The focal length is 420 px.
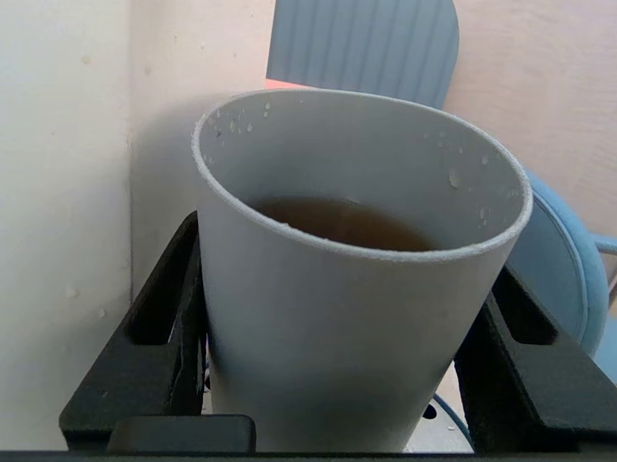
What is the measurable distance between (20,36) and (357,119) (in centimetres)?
8.1

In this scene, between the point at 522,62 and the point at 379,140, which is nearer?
the point at 379,140

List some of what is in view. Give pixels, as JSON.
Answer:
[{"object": "cup", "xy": [347, 333]}]

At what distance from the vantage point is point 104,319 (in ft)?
0.359

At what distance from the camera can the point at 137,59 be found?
9.3 cm

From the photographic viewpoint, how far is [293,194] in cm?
12.6

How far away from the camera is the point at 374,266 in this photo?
6.3 centimetres

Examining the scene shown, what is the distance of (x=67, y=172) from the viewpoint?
0.289 feet

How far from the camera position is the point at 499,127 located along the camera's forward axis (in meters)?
1.089

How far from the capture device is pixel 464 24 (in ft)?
3.305

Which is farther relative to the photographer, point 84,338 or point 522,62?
point 522,62

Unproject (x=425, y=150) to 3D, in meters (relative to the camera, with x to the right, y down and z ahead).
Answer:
(0.031, -0.021, 0.114)

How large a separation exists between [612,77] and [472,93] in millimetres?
301

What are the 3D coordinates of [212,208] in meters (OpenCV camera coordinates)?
(-0.017, -0.004, 0.072)

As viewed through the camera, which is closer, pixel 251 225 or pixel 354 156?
pixel 251 225

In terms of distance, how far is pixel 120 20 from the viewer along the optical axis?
0.282 feet

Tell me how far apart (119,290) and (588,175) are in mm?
1263

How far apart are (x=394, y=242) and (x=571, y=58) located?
1133mm
